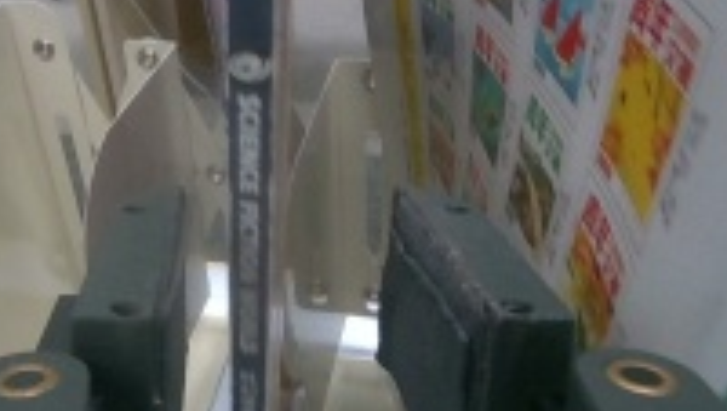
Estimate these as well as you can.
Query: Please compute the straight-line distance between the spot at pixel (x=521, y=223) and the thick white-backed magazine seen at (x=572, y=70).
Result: Approximately 4.2 centimetres.
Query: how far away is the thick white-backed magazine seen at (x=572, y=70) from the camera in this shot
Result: Approximately 14.4 centimetres.
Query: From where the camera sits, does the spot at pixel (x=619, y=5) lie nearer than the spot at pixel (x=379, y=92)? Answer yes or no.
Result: Yes.
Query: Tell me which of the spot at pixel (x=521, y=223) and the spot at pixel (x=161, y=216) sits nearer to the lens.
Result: The spot at pixel (x=161, y=216).
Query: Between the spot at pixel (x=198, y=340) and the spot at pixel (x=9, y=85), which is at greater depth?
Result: The spot at pixel (x=198, y=340).
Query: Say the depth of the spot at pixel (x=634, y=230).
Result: Approximately 12.2 centimetres.
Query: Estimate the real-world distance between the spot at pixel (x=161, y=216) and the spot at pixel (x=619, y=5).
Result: Approximately 7.5 centimetres.
